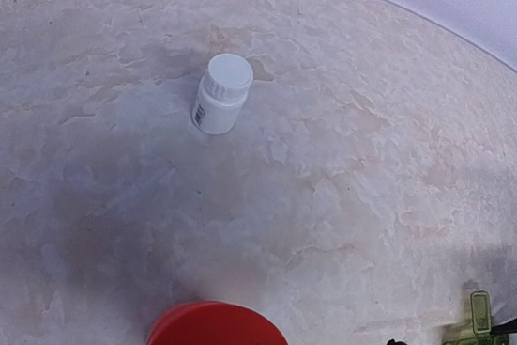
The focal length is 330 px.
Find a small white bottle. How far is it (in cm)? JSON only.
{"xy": [226, 81], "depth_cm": 19.1}
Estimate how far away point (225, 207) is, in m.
0.23
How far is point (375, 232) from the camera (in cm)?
25.4
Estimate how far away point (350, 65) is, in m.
0.31
